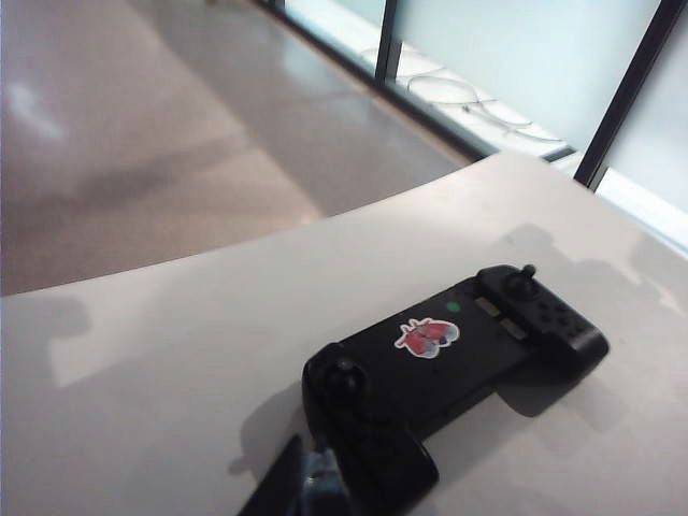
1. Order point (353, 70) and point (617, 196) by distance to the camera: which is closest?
Point (617, 196).
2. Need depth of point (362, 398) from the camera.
1.0 feet.
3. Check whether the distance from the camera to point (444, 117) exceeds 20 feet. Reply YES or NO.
NO.
